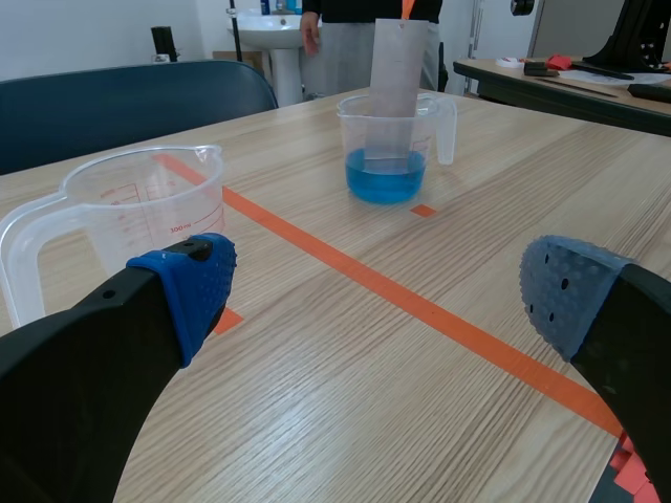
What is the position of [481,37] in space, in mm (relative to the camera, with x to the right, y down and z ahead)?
(1037, -1616, 2972)

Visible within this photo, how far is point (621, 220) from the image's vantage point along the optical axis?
385mm

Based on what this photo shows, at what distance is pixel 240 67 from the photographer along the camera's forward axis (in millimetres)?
718

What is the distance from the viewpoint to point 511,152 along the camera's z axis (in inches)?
21.21

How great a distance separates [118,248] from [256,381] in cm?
11.0

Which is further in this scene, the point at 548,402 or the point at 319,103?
the point at 319,103

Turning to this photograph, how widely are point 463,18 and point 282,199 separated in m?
3.035

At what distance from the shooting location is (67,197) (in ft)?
0.744

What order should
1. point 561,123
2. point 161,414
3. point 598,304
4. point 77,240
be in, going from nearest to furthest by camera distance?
point 598,304, point 161,414, point 77,240, point 561,123

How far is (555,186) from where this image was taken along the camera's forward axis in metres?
0.451

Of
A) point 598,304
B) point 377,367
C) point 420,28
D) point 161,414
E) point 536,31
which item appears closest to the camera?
point 598,304

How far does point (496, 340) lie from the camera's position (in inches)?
10.06

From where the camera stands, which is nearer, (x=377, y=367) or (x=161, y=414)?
(x=161, y=414)

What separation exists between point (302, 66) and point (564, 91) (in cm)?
163.5

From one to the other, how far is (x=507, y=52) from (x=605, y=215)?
3008 millimetres

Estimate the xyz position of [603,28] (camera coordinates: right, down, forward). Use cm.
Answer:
(157.3, -137.3, 243.0)

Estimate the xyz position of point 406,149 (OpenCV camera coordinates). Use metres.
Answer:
(0.060, -0.099, 0.371)

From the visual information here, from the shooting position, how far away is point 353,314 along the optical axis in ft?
0.902

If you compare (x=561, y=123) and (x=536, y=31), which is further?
(x=536, y=31)

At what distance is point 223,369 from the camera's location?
0.236m

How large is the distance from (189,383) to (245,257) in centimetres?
12.6

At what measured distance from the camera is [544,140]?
0.581 metres

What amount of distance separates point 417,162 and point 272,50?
2.015 meters
